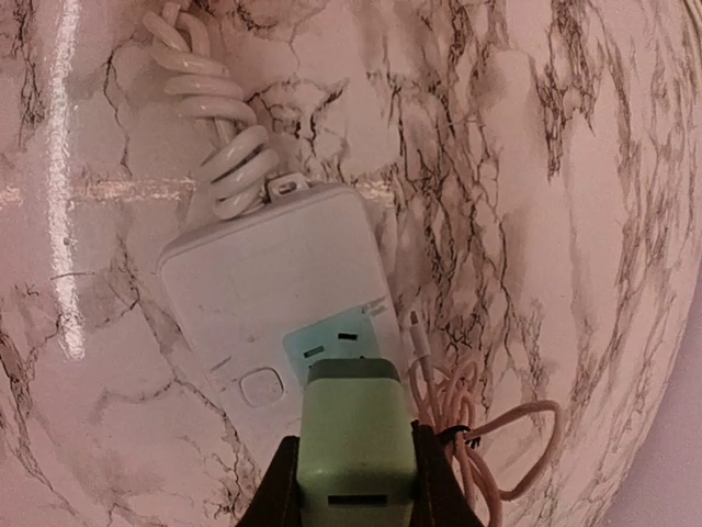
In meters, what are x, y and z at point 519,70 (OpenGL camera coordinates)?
(0.098, 0.105, -0.176)

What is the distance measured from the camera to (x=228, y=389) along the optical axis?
0.133 metres

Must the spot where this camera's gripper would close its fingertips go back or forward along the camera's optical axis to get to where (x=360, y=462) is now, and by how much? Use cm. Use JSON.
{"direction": "back", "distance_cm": 2.4}

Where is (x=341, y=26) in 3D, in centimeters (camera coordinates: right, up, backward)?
(0.0, 10.2, -14.5)

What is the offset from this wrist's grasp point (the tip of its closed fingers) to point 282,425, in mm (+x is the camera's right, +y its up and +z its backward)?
(-25, -15, -50)

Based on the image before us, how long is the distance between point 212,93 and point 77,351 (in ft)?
0.413

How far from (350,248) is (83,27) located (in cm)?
14.6

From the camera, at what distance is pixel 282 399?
0.463 feet

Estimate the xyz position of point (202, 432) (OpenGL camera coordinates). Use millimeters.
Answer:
(-69, -84, -166)

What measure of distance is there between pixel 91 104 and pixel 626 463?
633 millimetres

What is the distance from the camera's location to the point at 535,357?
226 millimetres

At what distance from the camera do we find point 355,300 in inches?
5.53

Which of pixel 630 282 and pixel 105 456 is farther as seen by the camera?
pixel 630 282

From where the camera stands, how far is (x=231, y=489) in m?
0.178

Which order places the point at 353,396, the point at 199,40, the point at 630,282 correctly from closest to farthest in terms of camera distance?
1. the point at 353,396
2. the point at 199,40
3. the point at 630,282

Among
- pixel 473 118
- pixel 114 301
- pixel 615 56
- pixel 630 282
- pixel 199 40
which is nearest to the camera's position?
pixel 199 40

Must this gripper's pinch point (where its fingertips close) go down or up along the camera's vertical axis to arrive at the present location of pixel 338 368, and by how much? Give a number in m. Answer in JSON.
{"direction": "up", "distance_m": 0.022}

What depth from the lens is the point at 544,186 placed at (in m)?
0.197

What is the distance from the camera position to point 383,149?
0.163 meters

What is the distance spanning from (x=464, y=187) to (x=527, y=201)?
0.046m

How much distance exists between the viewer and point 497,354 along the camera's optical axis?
21.3cm

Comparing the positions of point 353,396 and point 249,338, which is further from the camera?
point 249,338

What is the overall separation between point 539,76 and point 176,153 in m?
0.196

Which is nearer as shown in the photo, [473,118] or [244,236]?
[244,236]

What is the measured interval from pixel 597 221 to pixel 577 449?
0.224 metres

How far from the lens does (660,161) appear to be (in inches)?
9.41

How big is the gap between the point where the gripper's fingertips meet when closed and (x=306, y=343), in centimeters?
5.2
